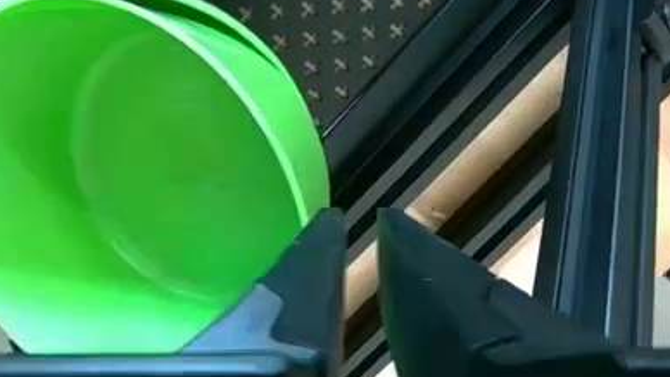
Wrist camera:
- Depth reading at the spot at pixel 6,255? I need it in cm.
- Around 17.2 cm.
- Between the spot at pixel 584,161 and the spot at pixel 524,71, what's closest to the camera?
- The spot at pixel 584,161.
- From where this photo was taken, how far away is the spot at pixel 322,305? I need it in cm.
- Around 7.0 cm.
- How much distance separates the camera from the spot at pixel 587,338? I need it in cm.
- Around 6.5 cm.
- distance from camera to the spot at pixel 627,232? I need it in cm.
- Around 13.7 cm.
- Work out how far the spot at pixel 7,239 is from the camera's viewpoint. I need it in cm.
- Around 17.3 cm.
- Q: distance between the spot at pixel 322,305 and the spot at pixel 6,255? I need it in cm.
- Around 14.3 cm.
